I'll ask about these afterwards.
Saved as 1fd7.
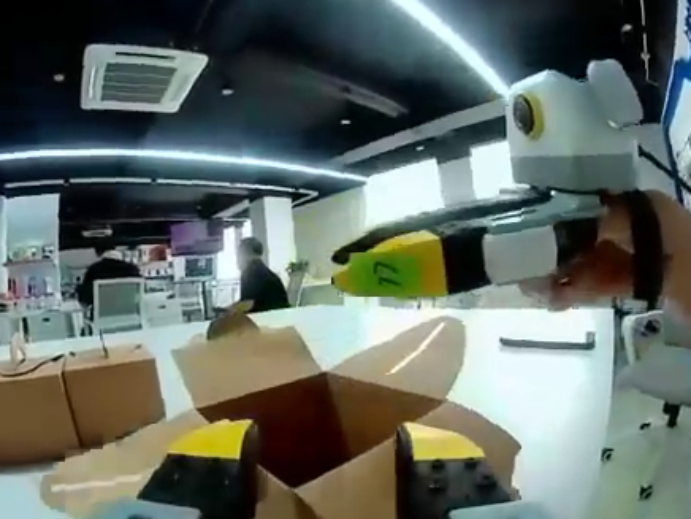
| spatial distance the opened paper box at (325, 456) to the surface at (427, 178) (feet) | 16.7 |
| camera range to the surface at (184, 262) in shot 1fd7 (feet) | 11.0 |
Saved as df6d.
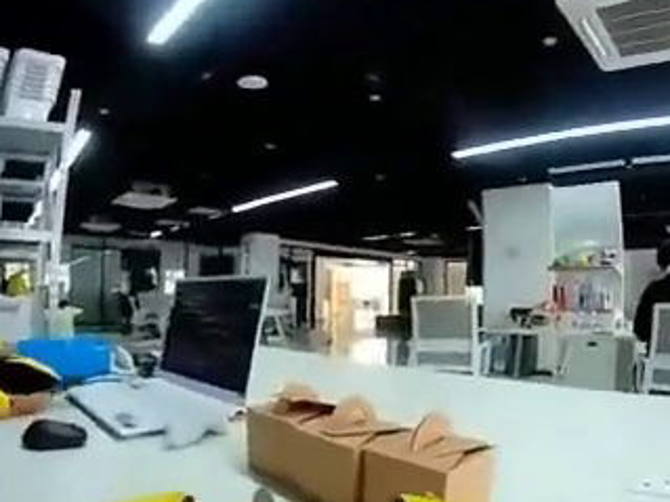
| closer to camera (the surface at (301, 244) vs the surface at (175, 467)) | surface at (175, 467) |
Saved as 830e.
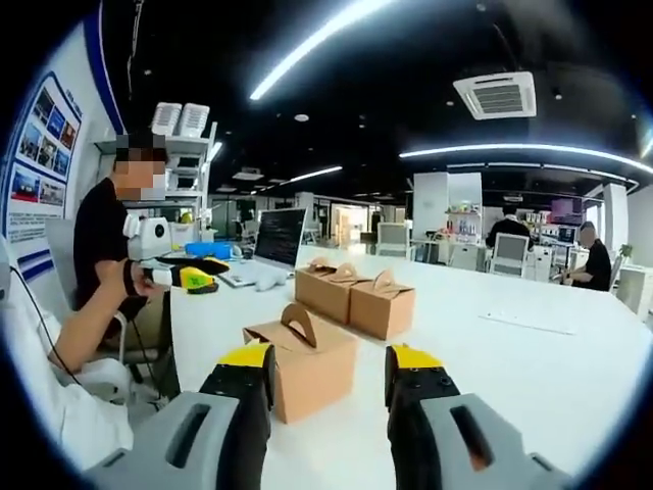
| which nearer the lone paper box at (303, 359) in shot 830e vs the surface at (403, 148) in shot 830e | lone paper box at (303, 359) in shot 830e |
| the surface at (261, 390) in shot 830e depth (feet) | 0.2 |
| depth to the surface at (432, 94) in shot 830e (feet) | 6.9 |
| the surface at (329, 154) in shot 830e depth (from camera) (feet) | 15.5 |
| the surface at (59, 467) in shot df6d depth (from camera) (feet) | 1.4 |
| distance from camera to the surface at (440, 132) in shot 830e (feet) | 10.1 |
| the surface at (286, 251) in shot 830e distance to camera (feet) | 2.8 |
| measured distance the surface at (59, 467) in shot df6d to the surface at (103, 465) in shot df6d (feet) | 0.2 |
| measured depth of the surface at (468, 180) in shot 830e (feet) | 11.3 |
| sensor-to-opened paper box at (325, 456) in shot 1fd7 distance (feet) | 0.7 |
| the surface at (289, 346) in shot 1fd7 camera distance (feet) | 0.8 |
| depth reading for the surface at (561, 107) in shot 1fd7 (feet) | 0.4 |
